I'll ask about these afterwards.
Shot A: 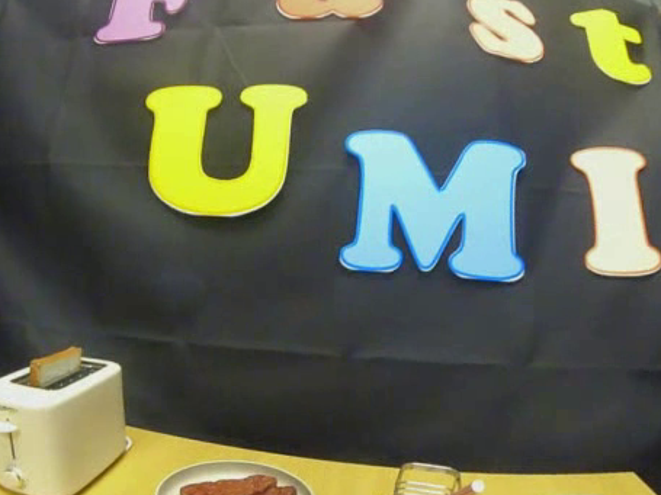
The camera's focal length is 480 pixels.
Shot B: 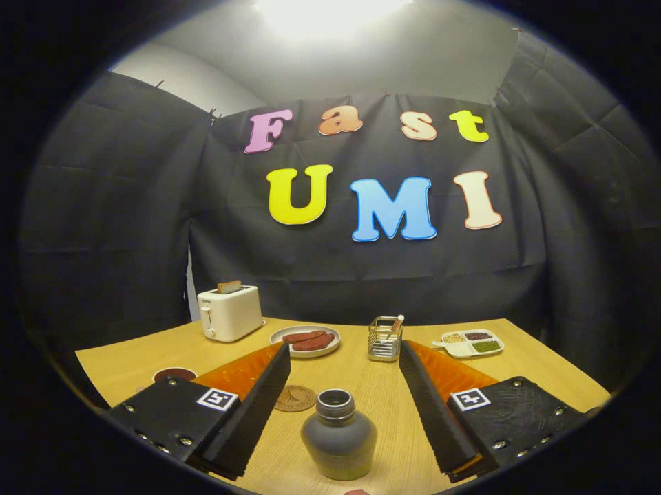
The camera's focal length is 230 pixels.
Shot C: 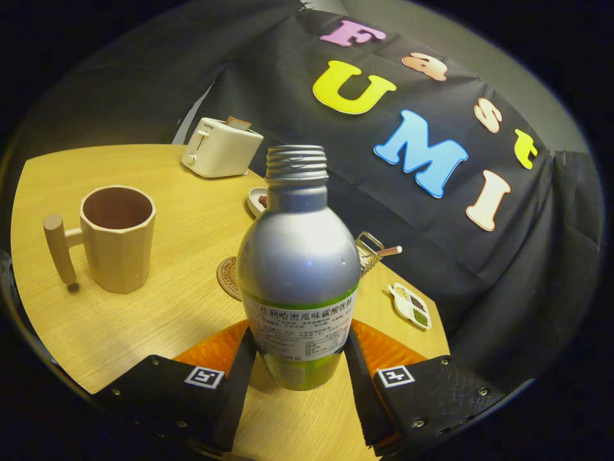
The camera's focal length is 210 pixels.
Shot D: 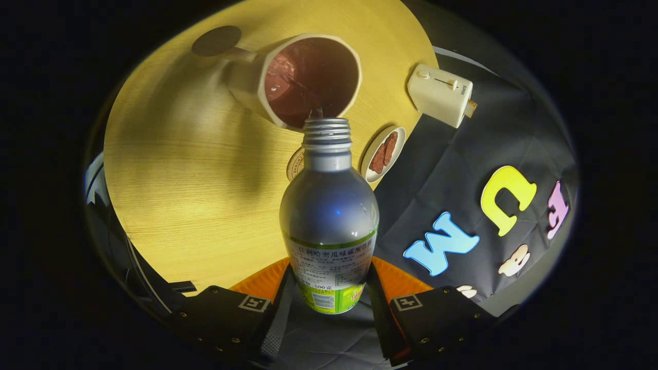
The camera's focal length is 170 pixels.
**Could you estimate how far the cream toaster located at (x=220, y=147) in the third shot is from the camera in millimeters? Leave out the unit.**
471

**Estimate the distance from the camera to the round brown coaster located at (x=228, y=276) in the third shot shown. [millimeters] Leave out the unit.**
277

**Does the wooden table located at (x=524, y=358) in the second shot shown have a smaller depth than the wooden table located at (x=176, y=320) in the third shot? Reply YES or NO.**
NO

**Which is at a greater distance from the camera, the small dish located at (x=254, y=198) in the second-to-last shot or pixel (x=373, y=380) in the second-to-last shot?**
small dish located at (x=254, y=198) in the second-to-last shot

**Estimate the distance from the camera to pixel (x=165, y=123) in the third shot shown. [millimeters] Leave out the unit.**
720

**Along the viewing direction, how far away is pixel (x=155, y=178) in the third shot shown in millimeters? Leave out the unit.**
404

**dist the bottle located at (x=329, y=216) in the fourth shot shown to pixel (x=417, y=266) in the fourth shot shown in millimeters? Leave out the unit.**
857

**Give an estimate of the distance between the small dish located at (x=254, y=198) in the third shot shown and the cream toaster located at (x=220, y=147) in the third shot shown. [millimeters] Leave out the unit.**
183

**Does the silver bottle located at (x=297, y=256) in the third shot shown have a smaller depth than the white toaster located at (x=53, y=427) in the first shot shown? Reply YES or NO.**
YES

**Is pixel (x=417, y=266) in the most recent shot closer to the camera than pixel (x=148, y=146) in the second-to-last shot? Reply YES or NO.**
NO

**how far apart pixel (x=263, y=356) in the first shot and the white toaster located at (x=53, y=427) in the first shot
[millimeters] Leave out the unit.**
397

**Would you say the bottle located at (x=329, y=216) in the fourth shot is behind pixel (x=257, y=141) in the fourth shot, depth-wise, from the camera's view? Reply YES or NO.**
NO

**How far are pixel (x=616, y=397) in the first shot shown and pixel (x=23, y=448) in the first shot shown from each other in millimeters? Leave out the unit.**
919

